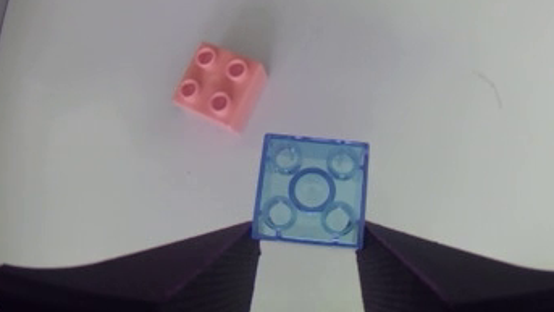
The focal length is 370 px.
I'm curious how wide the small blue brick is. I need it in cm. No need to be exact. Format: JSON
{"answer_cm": 3}
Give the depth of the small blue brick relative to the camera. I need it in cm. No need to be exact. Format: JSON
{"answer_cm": 10}
